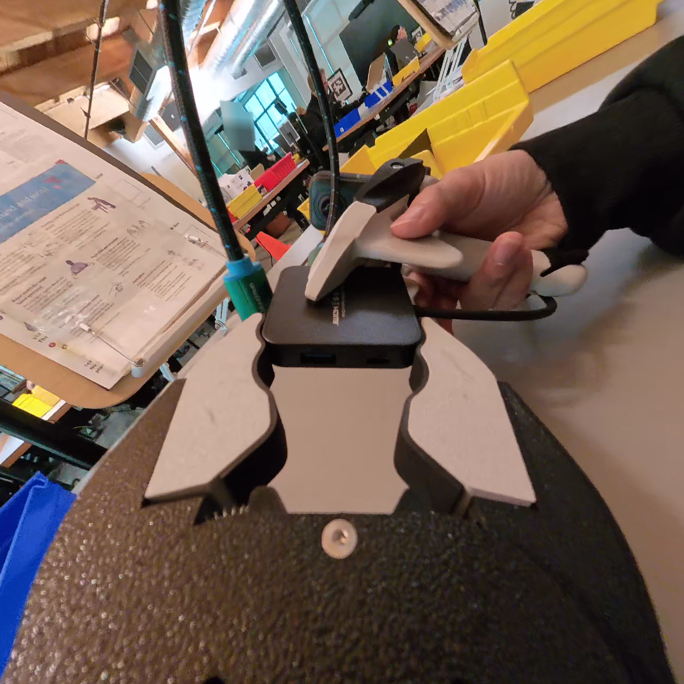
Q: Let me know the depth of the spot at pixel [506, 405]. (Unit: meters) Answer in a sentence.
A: Seen from the camera, the spot at pixel [506, 405] lies at a depth of 0.079 m.
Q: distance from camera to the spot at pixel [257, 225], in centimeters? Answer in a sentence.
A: From the lens, the spot at pixel [257, 225] is about 198.1 cm away.
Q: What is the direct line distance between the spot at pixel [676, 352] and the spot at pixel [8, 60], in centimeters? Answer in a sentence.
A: Going straight from the spot at pixel [676, 352] to the spot at pixel [8, 60] covers 643.0 cm.
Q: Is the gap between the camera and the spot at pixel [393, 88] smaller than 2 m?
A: no
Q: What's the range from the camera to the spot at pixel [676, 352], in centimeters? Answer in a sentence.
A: In camera coordinates, the spot at pixel [676, 352] has a depth of 15.1 cm.
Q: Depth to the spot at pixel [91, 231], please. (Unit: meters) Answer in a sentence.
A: In camera coordinates, the spot at pixel [91, 231] has a depth of 0.408 m.
